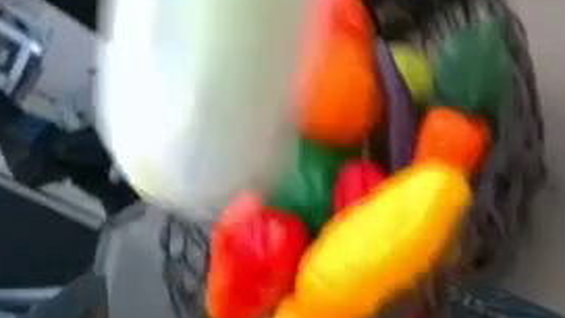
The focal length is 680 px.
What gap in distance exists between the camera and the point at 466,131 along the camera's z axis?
38.5 cm

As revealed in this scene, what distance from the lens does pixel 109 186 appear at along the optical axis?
0.837 meters

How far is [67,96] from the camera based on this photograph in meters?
3.497

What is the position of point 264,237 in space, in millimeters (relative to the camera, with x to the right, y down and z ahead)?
(-12, 50, 428)

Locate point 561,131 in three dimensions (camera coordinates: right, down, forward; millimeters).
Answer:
(182, -17, 461)

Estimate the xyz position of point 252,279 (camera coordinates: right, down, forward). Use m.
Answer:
(-0.020, 0.077, 0.426)

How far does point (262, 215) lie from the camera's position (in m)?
0.444

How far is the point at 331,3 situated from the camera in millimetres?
509

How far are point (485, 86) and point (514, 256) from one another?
12.0 centimetres

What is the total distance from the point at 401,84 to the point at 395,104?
15 millimetres

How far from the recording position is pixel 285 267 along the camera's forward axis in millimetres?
421

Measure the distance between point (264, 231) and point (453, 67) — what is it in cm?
15.1

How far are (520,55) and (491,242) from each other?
0.107 metres

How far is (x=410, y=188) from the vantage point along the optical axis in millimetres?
358

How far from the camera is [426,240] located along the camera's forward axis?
1.141 feet

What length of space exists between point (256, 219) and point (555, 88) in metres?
0.225

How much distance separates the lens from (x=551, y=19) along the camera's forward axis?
0.511m
